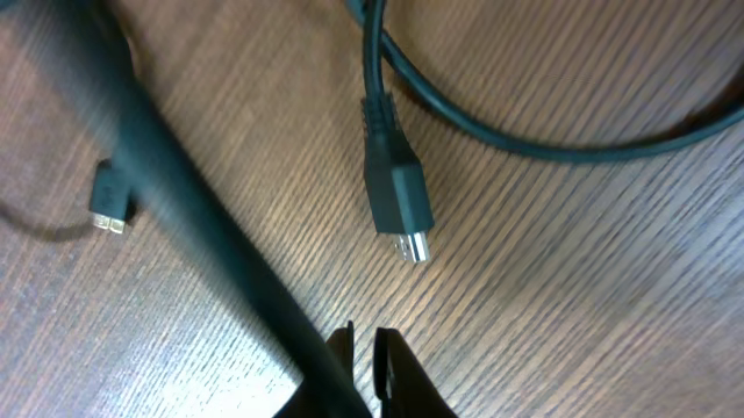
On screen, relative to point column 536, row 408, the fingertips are higher.
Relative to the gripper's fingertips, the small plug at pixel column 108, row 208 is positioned 4.0 inches to the left, 0.4 inches up and 2.3 inches forward.
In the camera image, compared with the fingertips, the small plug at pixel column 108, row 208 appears higher.
